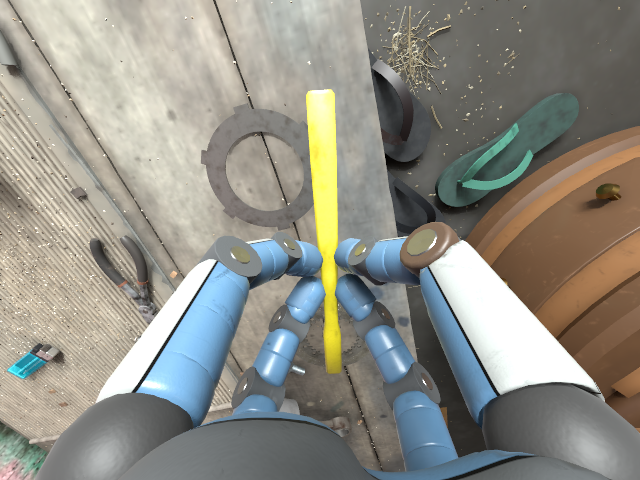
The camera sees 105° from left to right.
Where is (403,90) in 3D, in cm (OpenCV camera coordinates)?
(12.1, -21.6, 35.6)

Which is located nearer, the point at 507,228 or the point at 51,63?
the point at 51,63

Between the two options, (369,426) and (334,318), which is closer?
(334,318)

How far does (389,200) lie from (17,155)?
320mm

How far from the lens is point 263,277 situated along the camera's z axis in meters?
0.109

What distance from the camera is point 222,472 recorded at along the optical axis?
0.025 m

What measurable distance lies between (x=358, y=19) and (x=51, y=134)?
252 millimetres

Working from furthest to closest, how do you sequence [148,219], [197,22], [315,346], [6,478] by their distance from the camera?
[6,478] > [315,346] > [148,219] > [197,22]

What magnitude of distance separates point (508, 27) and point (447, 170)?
0.669ft

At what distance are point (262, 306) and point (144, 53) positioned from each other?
0.798 feet

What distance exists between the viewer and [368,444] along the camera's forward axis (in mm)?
422

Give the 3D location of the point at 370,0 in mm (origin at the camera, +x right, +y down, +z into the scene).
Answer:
(70, -332, 341)

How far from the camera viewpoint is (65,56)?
7.01 inches

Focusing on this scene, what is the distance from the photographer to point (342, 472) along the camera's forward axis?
0.027 metres

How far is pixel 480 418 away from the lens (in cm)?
5.3

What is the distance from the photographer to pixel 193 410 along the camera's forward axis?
2.07 inches

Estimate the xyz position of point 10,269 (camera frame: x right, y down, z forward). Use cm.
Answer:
(-32.7, 3.1, 26.0)

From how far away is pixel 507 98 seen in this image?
392mm

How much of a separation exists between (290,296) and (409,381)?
3.27 inches

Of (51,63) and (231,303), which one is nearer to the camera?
(231,303)

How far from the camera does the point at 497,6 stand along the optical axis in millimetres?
342

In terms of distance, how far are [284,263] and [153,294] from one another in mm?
228

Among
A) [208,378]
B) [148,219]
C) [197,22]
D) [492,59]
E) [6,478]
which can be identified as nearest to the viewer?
[208,378]
